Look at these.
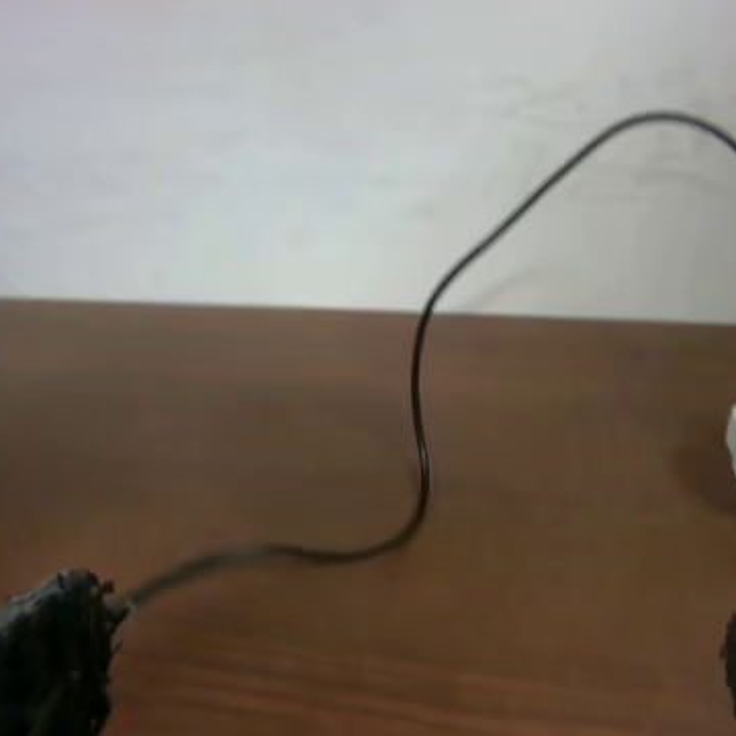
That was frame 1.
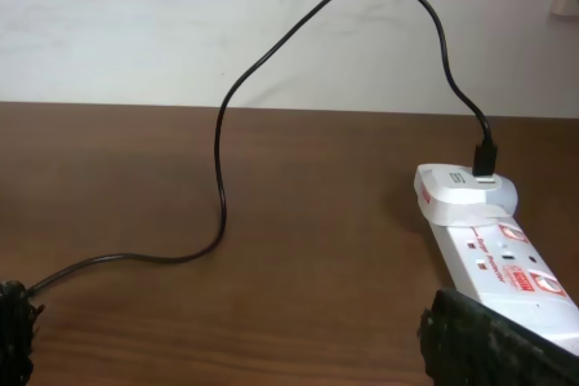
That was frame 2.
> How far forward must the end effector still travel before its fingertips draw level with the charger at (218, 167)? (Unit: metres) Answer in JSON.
{"result_m": 0.358}
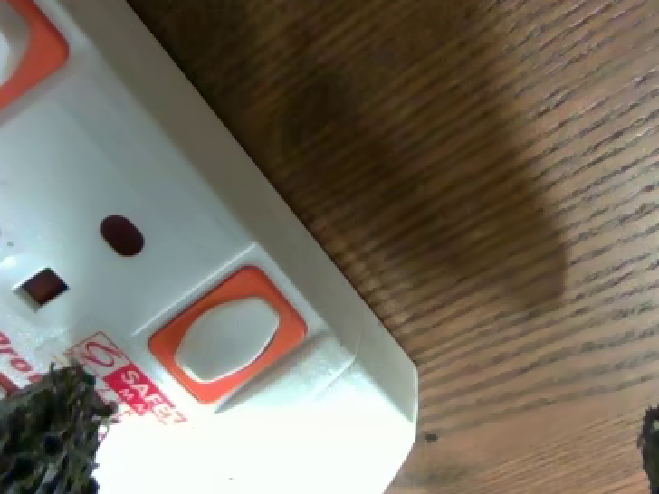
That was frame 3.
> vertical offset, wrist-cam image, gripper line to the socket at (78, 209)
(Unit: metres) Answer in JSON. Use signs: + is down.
{"down_m": -0.033}
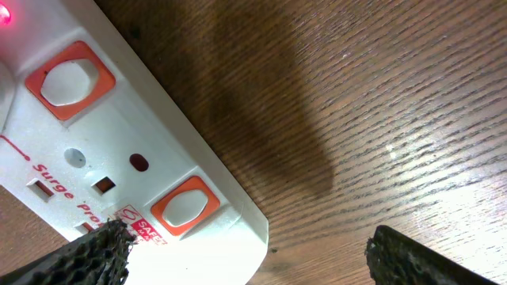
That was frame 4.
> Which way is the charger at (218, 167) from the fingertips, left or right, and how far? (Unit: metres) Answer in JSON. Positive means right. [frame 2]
{"right_m": -0.018}
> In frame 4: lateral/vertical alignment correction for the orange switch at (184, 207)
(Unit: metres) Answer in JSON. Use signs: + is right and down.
{"right_m": -0.024, "down_m": -0.011}
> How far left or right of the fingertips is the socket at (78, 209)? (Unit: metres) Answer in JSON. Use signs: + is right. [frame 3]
{"right_m": -0.043}
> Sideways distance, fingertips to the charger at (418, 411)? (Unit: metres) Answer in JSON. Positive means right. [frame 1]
{"right_m": -0.009}
